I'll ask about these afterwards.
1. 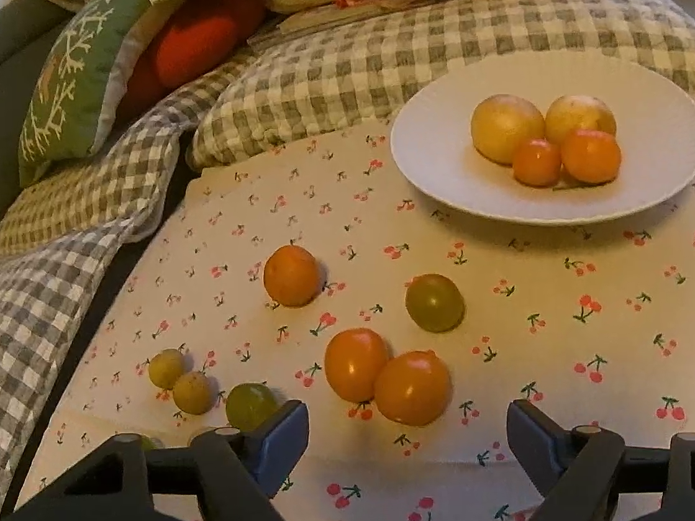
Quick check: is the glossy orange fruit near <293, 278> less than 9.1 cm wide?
yes

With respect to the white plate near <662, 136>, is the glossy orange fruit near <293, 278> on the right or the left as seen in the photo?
left

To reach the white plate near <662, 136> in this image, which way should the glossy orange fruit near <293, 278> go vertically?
up

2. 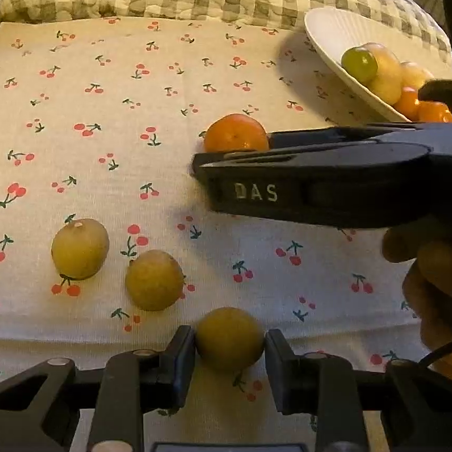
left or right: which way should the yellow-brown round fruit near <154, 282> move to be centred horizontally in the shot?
right

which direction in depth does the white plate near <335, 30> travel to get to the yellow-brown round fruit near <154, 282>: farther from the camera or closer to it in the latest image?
closer

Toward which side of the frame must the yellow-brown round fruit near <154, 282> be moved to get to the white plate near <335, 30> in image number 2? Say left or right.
right

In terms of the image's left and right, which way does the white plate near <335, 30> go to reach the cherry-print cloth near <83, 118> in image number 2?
left

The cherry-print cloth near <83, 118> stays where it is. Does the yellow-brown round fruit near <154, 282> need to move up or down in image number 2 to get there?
up

